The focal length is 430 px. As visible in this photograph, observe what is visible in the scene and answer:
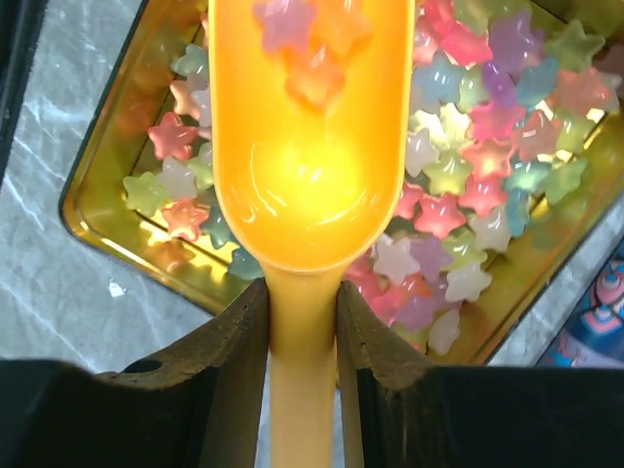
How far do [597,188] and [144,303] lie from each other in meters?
0.220

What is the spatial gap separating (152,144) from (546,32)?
0.580 ft

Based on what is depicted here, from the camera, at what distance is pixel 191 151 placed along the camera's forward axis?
0.195 metres

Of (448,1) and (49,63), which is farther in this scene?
(49,63)

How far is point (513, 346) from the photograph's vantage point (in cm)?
21.6

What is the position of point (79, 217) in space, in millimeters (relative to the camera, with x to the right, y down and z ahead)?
(-91, -6, 167)

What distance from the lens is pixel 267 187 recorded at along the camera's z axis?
0.135 meters

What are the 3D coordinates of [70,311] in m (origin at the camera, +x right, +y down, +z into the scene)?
(-0.132, 0.042, 0.233)

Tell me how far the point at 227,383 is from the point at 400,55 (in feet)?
0.325

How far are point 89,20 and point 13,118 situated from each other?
2.48 inches

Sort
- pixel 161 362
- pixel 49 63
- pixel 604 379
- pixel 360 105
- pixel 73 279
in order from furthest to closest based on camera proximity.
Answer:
pixel 73 279 > pixel 49 63 > pixel 360 105 > pixel 161 362 > pixel 604 379

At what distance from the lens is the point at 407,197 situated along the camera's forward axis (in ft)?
0.622

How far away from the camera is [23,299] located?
234 mm

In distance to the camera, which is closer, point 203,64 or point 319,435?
point 319,435

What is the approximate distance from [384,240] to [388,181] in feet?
0.219

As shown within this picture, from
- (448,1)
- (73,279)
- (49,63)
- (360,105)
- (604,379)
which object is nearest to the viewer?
(604,379)

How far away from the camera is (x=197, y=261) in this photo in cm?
20.5

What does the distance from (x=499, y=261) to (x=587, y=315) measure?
0.164 ft

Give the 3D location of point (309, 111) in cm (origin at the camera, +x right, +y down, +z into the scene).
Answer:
(-0.1, -3.8, 13.1)

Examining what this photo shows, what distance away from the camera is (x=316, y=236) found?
13.2 cm

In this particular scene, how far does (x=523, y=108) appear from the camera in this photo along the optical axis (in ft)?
0.576

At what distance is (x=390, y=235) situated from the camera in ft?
0.640
